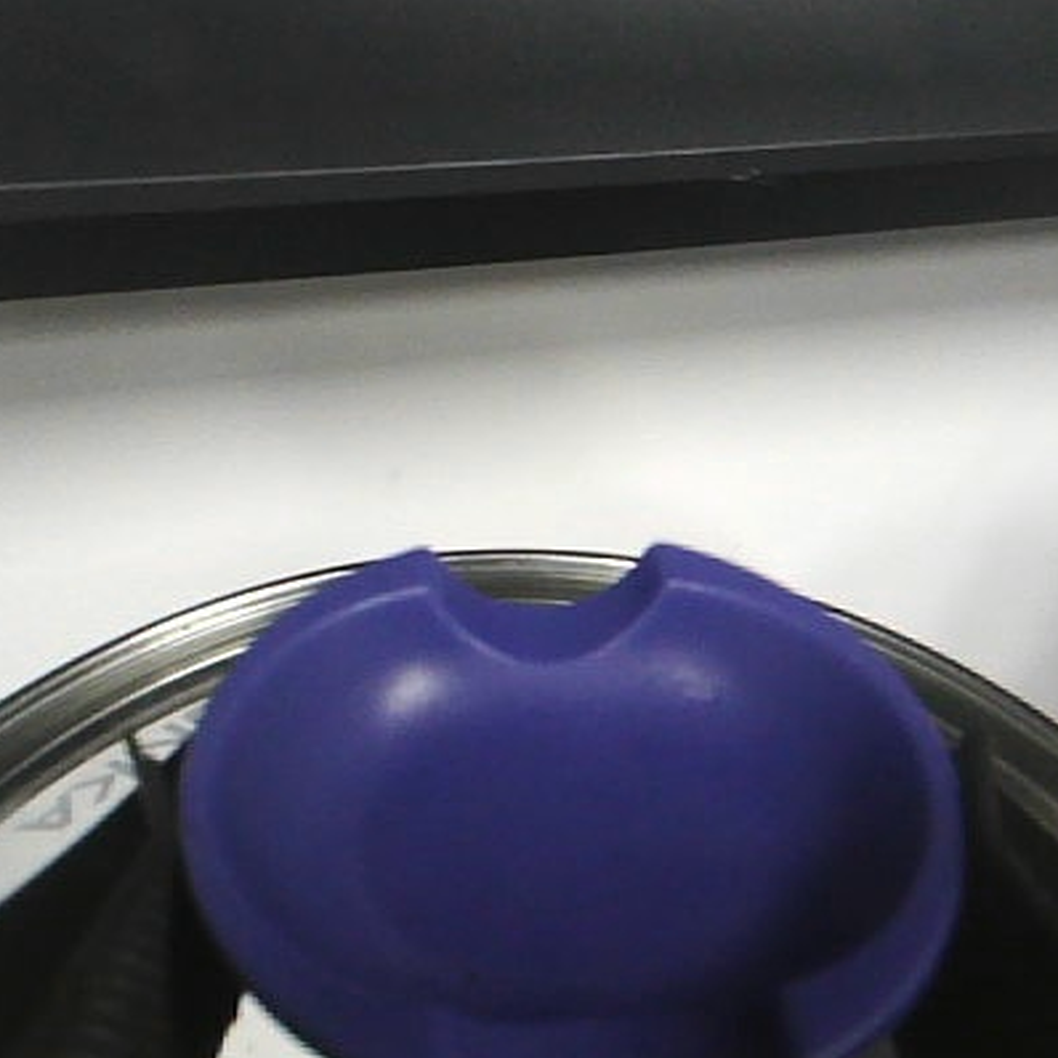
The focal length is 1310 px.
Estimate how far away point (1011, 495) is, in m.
0.422
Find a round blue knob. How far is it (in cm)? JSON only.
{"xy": [604, 865], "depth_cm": 11.0}
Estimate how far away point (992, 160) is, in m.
0.294
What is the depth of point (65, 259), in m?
0.232
